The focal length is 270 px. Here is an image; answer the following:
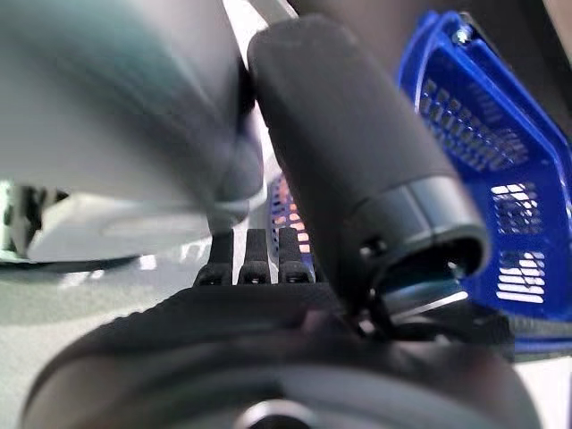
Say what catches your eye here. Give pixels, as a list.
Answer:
- basket (486, 133)

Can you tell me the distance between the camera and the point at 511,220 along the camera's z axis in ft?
1.596
